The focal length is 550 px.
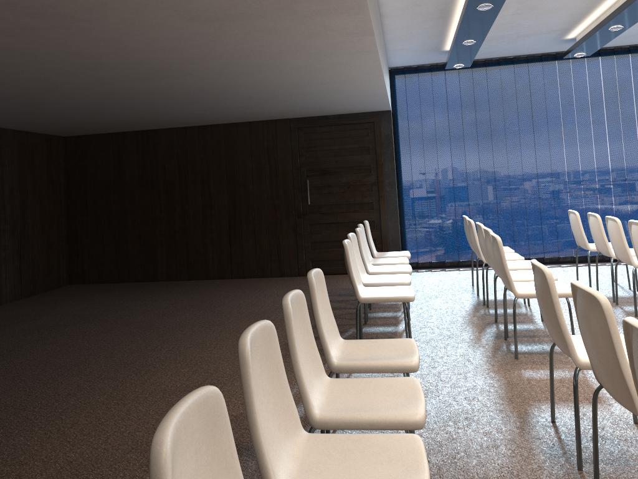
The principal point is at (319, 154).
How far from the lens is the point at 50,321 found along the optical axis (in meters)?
6.27

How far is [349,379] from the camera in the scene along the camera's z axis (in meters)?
2.44

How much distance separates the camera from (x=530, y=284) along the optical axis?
4371 mm

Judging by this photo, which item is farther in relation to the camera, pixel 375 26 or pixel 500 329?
pixel 500 329

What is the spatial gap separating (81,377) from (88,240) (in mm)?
5200

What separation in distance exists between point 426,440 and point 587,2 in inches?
195

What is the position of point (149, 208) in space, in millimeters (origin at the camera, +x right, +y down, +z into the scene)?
(-2741, 867, 8850)

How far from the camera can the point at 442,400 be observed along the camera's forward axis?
333 centimetres

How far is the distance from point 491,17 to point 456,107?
3079 mm

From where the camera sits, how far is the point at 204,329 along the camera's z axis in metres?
5.45

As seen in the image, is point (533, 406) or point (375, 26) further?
point (375, 26)

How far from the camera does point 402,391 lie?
229cm

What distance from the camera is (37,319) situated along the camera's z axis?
6.41 m

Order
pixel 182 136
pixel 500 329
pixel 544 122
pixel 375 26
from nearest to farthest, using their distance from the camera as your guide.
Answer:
pixel 375 26 < pixel 500 329 < pixel 544 122 < pixel 182 136

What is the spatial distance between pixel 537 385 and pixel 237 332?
2833 millimetres

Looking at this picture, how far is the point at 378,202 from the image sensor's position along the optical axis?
8.31 metres

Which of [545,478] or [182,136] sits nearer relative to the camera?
[545,478]

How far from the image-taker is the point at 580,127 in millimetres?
8085

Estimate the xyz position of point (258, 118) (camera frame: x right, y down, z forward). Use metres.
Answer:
(-0.93, -0.56, 8.34)

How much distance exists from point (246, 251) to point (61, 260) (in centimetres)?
306

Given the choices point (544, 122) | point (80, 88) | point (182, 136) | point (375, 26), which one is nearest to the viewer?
point (375, 26)

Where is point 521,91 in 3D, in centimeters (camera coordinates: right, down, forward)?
(306, -95, 825)

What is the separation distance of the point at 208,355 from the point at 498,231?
5177mm
